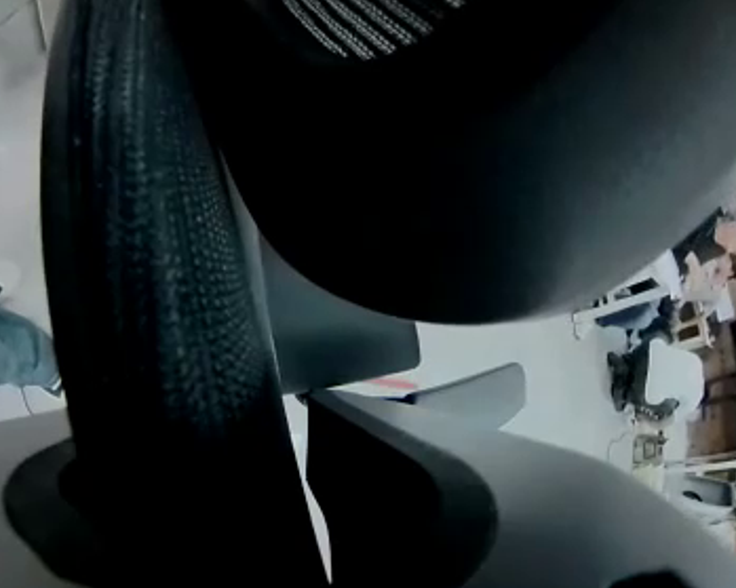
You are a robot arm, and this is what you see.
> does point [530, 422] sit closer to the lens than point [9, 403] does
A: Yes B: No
B
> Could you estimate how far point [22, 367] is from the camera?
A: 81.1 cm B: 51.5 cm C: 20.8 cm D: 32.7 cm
B
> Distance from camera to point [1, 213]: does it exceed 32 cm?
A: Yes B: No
A
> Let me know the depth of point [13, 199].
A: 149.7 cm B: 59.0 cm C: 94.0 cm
B
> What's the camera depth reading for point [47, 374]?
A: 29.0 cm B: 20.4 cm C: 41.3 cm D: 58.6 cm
D
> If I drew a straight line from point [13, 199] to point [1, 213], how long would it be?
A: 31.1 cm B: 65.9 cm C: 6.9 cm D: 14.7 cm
C
